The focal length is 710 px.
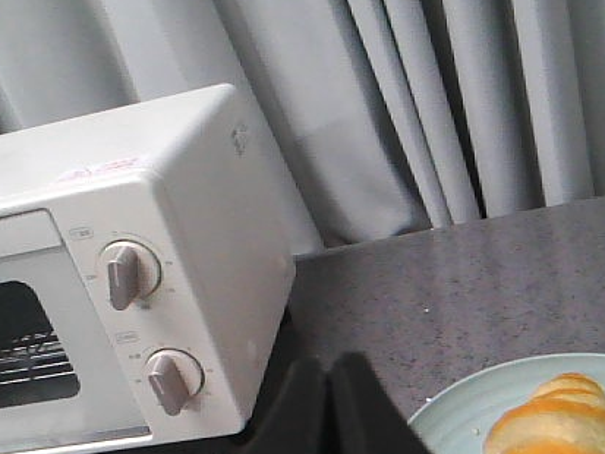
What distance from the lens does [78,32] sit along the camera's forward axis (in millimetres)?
721

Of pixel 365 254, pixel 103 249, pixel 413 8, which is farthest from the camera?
pixel 365 254

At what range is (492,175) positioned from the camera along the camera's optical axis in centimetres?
69.2

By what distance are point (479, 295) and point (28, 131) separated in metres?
0.40

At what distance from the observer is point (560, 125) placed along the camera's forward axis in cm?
65.9

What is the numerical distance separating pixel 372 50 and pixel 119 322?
35.6cm

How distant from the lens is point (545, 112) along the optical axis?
2.149 ft

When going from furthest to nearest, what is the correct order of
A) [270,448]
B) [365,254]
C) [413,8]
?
[365,254], [413,8], [270,448]

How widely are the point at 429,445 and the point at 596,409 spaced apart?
0.338 feet

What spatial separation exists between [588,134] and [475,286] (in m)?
0.21

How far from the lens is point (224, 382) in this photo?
44.4 centimetres

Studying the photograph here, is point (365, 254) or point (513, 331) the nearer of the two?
point (513, 331)

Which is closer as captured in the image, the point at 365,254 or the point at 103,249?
the point at 103,249

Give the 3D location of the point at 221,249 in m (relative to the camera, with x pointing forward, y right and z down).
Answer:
(0.471, -0.052, 0.015)

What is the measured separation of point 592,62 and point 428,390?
36.7cm

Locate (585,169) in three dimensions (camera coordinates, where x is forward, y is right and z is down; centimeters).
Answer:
(68.5, 27.4, -5.6)

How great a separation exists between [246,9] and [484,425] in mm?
454

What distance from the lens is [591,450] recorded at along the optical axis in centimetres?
34.1

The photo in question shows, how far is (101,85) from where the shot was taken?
2.443 feet

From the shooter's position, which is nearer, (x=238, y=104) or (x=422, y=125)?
(x=238, y=104)

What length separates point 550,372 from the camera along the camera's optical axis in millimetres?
438

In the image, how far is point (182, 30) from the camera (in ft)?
2.19

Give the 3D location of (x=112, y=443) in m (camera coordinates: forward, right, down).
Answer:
(0.477, -0.123, 0.140)
